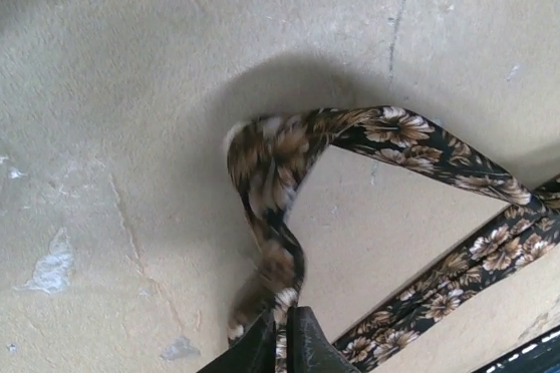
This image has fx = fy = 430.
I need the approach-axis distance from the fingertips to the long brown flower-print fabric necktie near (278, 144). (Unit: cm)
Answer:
Close to 3.6 centimetres.
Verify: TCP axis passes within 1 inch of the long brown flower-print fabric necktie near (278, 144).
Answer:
No.
